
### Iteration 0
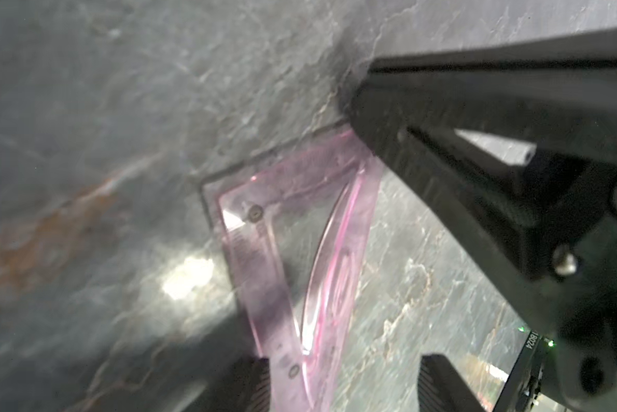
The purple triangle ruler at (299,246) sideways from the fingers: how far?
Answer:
0.4 in left.

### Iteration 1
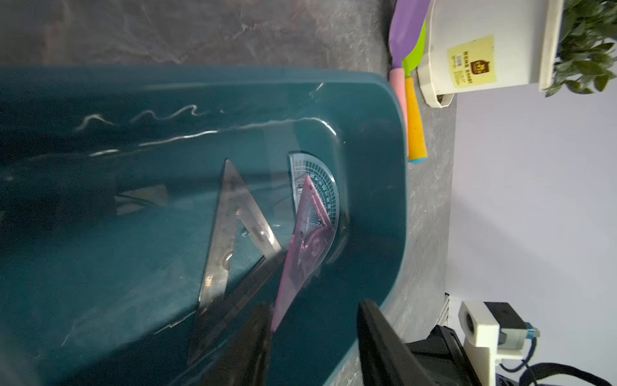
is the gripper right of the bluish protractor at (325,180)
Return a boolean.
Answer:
False
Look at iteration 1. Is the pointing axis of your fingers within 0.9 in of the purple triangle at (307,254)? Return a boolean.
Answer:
False
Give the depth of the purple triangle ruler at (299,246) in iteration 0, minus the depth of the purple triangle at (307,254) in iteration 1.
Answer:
-3.7 in.
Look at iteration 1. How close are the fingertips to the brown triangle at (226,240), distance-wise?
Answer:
Approximately 2.9 in.
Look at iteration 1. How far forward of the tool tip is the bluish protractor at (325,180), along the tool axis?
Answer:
Approximately 4.7 in.
